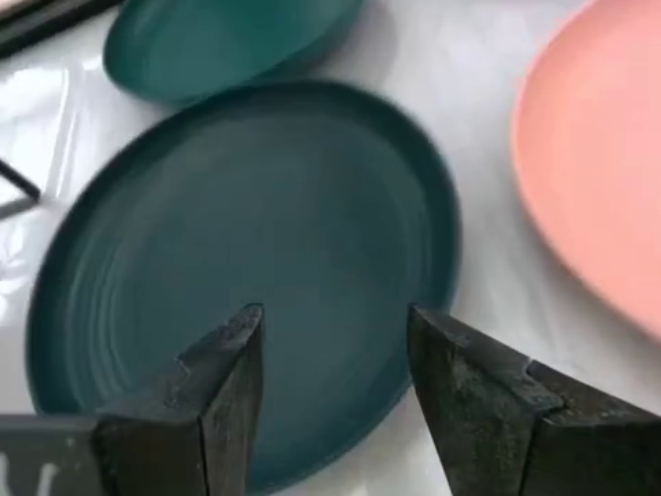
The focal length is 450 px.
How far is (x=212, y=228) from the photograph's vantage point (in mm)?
222

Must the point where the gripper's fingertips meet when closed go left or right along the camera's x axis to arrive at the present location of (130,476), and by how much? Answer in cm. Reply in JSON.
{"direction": "left", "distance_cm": 2.0}

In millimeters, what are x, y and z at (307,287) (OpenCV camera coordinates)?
(-10, 17, 195)

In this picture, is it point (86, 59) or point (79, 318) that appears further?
point (86, 59)

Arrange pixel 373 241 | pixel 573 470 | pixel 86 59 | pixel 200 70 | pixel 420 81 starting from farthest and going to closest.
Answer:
pixel 86 59
pixel 200 70
pixel 420 81
pixel 373 241
pixel 573 470

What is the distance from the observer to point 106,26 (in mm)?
366

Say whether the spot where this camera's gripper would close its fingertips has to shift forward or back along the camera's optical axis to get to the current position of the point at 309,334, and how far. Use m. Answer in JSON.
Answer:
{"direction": "forward", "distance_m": 0.076}

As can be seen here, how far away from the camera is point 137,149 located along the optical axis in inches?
9.30

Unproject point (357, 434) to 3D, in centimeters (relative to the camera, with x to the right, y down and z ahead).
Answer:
(0.9, 6.5, 15.4)

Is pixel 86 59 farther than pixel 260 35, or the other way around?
pixel 86 59

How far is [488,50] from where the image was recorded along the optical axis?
0.237 meters

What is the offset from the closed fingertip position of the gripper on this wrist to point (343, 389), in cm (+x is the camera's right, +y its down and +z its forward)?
(0.2, 3.4, 6.1)

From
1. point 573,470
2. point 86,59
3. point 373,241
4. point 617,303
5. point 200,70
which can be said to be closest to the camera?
point 573,470

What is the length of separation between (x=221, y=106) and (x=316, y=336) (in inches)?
5.24

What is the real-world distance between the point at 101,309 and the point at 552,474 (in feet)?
0.684

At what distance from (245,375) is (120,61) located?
293 millimetres

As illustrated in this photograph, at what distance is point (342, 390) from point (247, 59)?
21.3 centimetres

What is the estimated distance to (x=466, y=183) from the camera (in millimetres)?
204

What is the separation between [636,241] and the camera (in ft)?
0.554

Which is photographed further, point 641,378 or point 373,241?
point 373,241

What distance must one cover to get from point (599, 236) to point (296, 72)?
17.0 centimetres

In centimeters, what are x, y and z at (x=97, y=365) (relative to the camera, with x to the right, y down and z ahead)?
(-10.7, 5.4, 19.5)

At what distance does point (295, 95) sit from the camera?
0.733 feet

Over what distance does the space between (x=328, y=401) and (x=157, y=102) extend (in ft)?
0.677

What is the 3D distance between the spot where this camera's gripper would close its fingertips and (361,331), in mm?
72

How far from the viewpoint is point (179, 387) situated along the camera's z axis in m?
0.064

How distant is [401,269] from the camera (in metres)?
0.187
